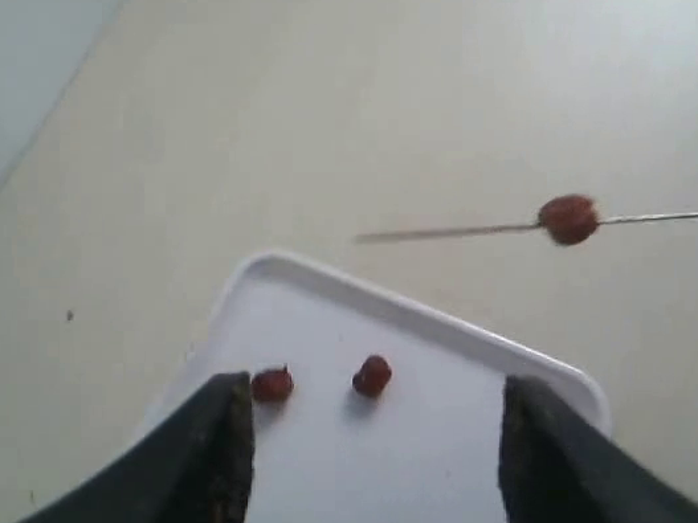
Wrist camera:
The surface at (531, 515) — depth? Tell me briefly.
Around 10.0 centimetres.
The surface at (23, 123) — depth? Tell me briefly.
Around 53.3 centimetres.
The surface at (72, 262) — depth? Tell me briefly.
Around 48.9 centimetres.
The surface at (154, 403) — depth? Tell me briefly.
Around 43.3 centimetres.
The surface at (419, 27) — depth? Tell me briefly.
Around 53.5 centimetres.
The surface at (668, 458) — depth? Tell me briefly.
Around 38.0 centimetres.
